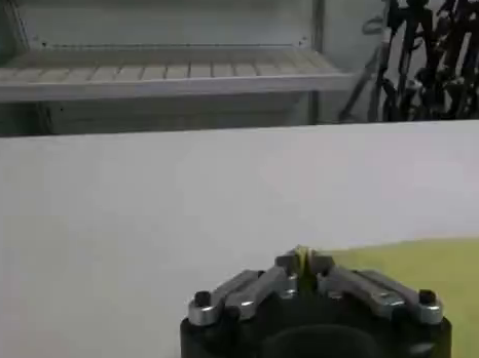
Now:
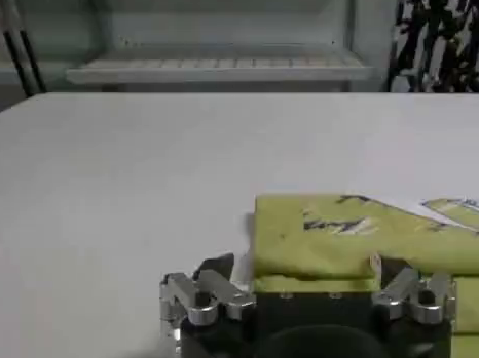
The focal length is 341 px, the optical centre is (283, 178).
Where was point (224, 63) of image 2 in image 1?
[174, 71]
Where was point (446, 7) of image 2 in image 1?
[425, 6]
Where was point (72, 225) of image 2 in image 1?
out of view
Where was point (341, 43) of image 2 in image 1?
[310, 44]
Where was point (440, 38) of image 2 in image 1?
[419, 40]
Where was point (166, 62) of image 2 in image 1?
[98, 71]
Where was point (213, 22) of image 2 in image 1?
[156, 19]
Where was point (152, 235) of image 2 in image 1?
out of view
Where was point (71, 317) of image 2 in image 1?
out of view
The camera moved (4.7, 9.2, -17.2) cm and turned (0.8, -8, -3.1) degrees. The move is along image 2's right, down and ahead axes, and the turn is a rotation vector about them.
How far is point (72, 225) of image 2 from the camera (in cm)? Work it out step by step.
Same point in image 1: out of view, so can't triangulate
Depth ≈ 27.6 cm
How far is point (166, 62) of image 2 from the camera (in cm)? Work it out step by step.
Same point in image 1: (98, 71)
Lens distortion: small
Without the rotation = (98, 71) rotated by (-0.8, 8, 3.1) degrees = (162, 75)
Disparity in y = 75 - 62 = 13 px
Pixels from centre = 75 - 178 = -103 px
Depth = (focal length * move down - pixels from centre * move ahead) / disparity = (341 * 9.2 - (-103) * (-17.2)) / 13 = (3137.2 - 1771.6) / 13 = 1365.6 / 13 = 105.0 cm
